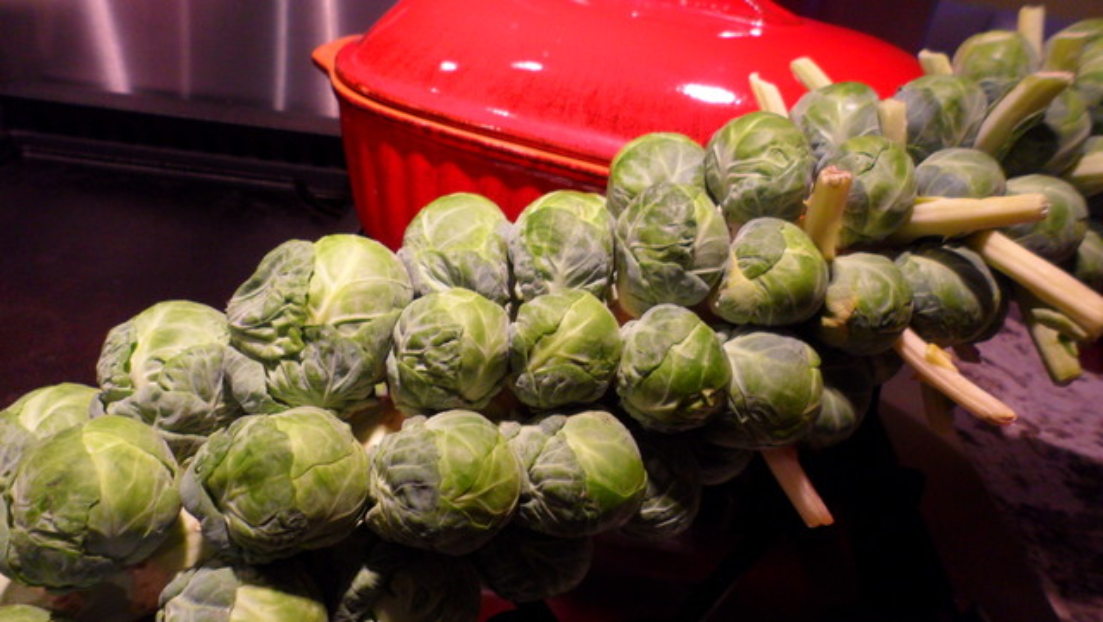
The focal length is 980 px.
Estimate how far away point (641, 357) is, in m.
0.22
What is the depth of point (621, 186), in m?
0.26
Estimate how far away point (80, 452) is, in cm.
20.9
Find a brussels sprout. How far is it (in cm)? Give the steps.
Position in the image: (276, 485)
Endpoints: (185, 507), (366, 460)
Apparent size = √((366 - 185)² + (507 - 460)²) = 187 px
Physical size ≈ 4.0 cm
Distance = focal length · physical size / apparent size = 980 · 4.0 / 187 = 21.0 cm
